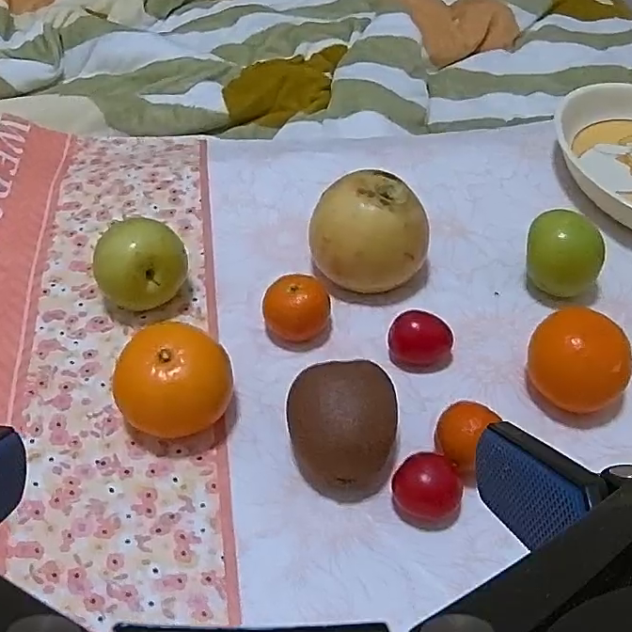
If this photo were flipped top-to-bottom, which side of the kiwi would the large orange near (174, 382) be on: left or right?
left

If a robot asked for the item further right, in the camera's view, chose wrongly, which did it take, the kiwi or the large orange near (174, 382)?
the large orange

